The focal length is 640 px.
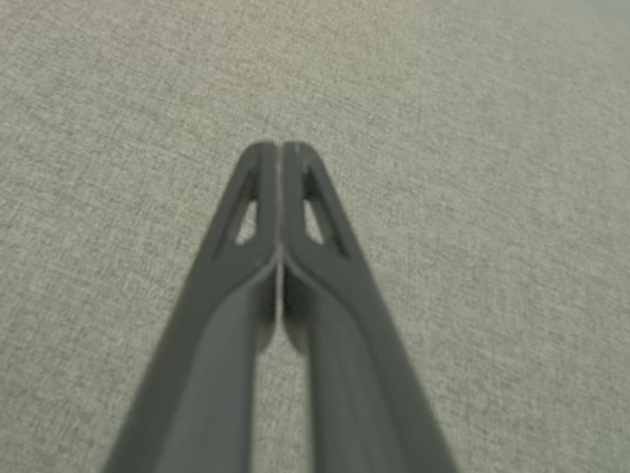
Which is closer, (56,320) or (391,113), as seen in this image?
(56,320)

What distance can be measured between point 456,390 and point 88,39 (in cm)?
16.2

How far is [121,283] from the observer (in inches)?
6.63

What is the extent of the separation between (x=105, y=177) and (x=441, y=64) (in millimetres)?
166

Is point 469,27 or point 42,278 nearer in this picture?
point 42,278

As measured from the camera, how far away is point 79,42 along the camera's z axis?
0.666 ft

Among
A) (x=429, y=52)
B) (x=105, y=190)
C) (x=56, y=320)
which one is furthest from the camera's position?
(x=429, y=52)

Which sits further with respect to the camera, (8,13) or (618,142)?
(618,142)

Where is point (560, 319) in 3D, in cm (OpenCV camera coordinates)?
(8.1, 2.6, 22.6)

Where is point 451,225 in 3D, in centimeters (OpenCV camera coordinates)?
(4.7, -0.5, 22.8)

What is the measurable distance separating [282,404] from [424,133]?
0.407ft

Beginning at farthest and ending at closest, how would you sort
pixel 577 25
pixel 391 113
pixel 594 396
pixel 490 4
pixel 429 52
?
1. pixel 577 25
2. pixel 490 4
3. pixel 429 52
4. pixel 391 113
5. pixel 594 396

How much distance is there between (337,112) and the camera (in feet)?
0.771

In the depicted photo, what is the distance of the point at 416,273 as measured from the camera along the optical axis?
8.28 inches

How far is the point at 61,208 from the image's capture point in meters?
0.171

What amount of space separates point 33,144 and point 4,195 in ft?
0.062

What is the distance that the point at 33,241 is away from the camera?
6.46 inches

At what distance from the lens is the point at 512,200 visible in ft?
0.813

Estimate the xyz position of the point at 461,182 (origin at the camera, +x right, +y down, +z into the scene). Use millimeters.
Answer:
(54, -21, 242)

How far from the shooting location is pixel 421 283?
209 mm

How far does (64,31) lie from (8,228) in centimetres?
7.9

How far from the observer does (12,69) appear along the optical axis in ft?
0.613

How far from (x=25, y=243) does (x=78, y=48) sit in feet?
0.249
